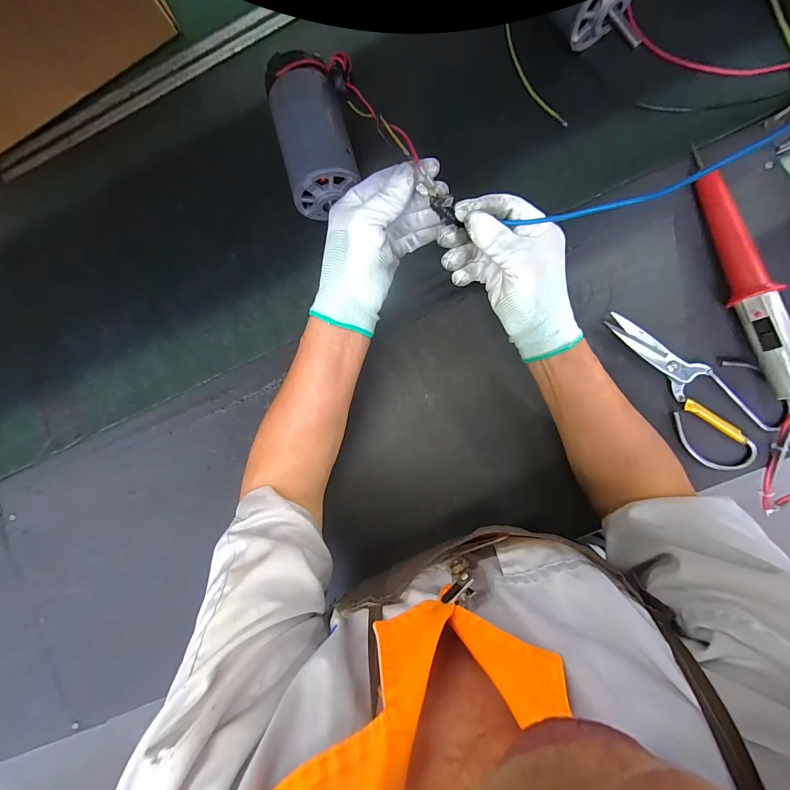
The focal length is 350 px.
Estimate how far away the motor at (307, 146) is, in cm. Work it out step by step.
Edge pixels: (281, 52), (325, 221)
True span: about 20.4 cm
Span in the image = sqrt((325 - 281)^2 + (221 - 52)^2) = 175 px
Distance = focal length * true span / span in the image = 350 * 20.4 / 175 = 40.8 cm
